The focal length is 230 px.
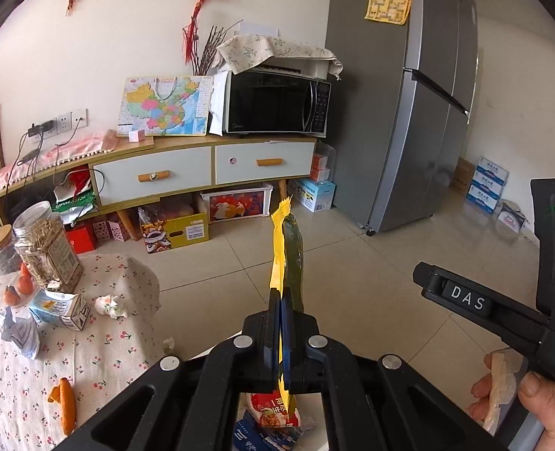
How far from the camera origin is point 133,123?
80.9 centimetres

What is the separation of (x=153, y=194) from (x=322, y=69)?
0.871m

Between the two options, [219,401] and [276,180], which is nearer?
[219,401]

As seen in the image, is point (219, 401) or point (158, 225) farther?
point (158, 225)

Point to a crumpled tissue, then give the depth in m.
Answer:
(110, 306), 0.261 m

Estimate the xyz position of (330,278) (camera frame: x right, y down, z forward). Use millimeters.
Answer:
(201, 197, 852)

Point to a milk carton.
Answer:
(59,309)

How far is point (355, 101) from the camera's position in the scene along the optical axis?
38.55 inches

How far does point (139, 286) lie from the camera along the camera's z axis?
1.378 feet

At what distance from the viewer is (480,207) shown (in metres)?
1.898

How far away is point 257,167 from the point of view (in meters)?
0.997

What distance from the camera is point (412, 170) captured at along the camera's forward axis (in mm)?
961

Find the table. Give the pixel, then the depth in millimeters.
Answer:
(95, 352), 211 millimeters

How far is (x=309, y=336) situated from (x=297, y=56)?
925 millimetres

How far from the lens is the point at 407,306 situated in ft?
2.437

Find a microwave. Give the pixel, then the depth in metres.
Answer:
[276,102], 0.837 metres

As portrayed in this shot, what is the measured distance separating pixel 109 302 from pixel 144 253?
660mm

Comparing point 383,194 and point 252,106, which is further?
point 383,194

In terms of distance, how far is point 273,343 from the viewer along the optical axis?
0.079 m

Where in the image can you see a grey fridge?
(410, 112)

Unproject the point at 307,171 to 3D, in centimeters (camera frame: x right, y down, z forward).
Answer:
(15.0, -26.9, 114.5)

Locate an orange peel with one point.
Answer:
(67, 405)

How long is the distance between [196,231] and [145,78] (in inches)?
29.37
